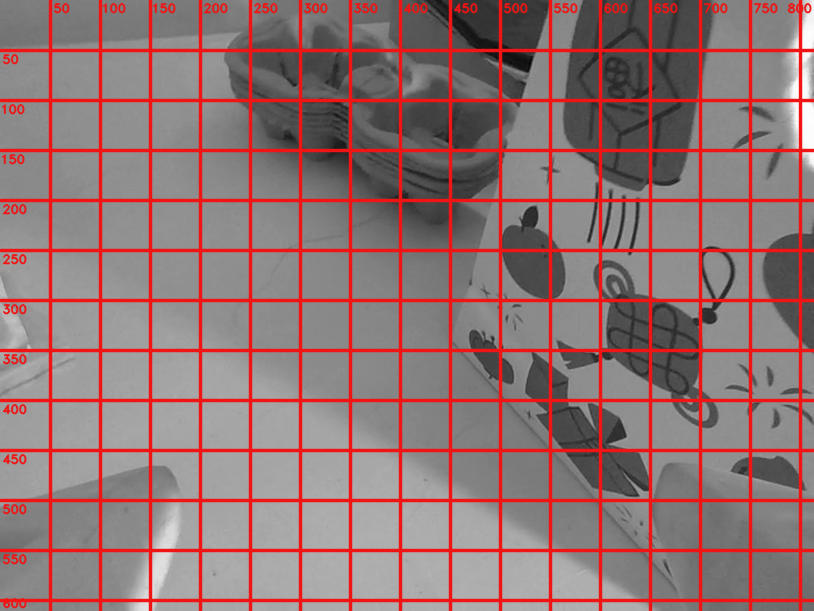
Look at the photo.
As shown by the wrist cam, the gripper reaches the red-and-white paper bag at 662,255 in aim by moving up.
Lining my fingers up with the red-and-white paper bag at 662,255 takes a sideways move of 7.7 centimeters right.
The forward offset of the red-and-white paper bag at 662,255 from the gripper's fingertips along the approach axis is 7.8 centimeters.
